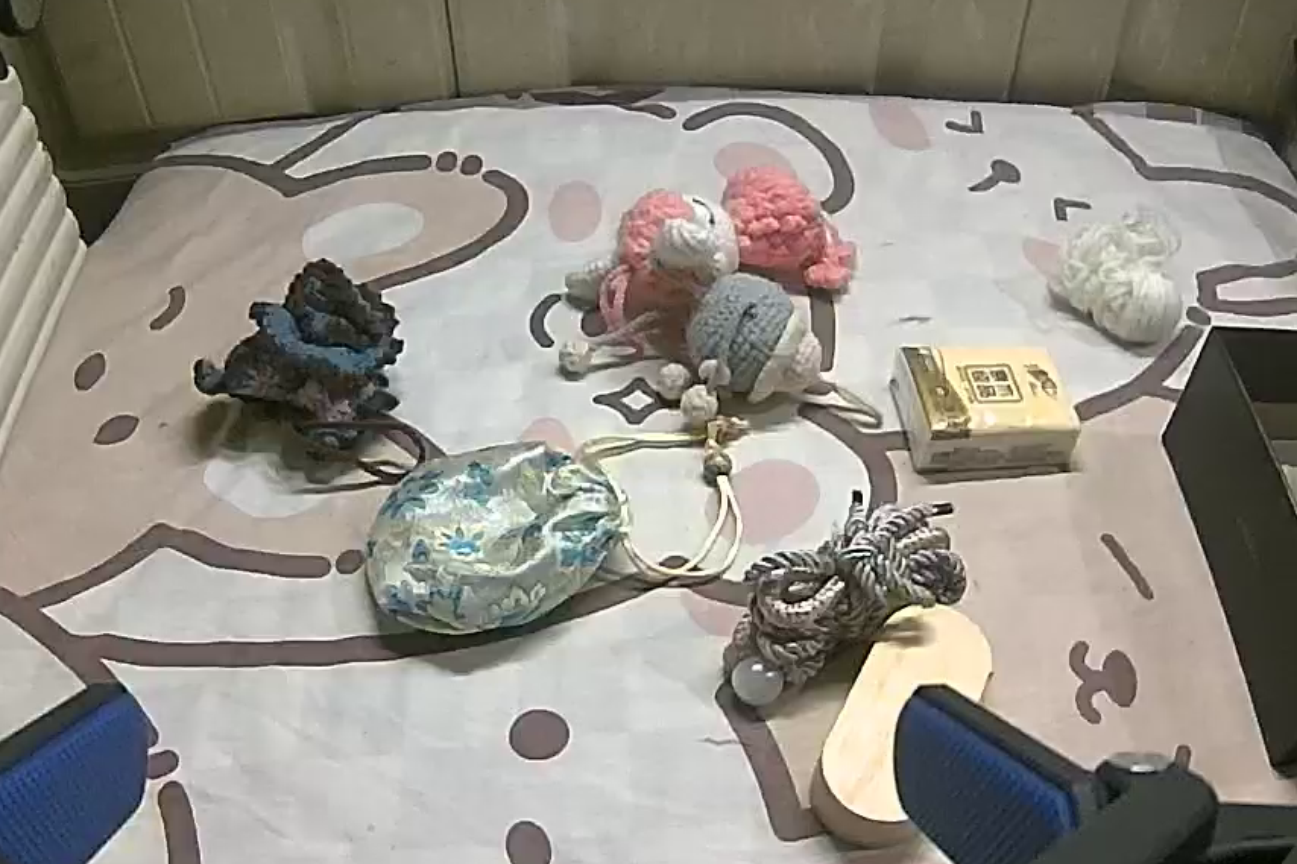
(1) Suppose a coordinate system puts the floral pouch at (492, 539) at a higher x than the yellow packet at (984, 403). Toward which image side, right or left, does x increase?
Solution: left
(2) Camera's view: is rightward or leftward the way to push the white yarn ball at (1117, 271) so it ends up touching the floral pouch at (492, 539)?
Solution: leftward
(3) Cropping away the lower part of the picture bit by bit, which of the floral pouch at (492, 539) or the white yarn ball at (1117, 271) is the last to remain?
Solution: the white yarn ball
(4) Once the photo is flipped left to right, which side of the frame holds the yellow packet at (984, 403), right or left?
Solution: left
